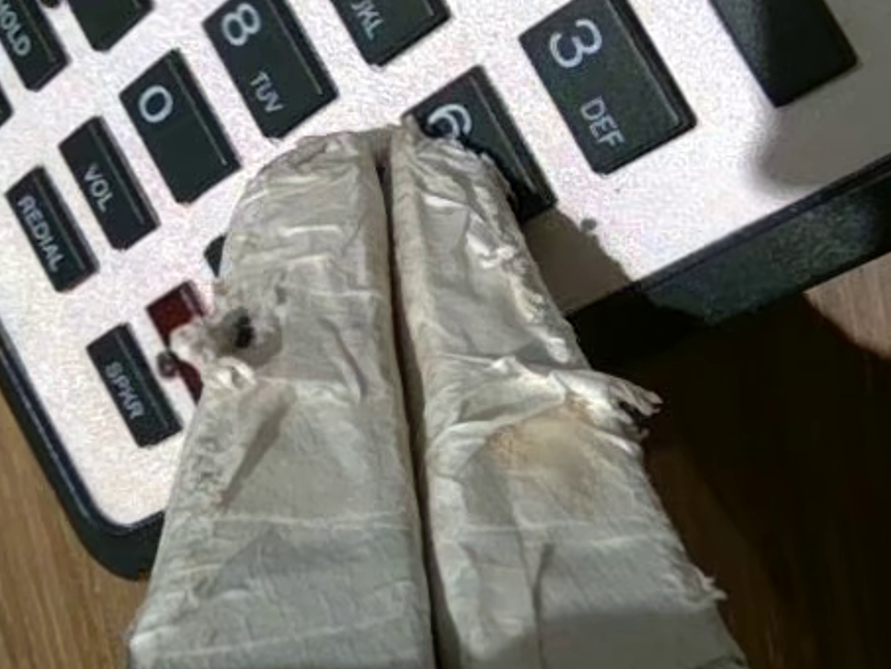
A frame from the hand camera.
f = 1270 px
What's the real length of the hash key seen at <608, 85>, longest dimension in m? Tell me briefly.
That's around 0.014 m.
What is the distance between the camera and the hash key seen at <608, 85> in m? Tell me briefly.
It's roughly 0.109 m from the lens.
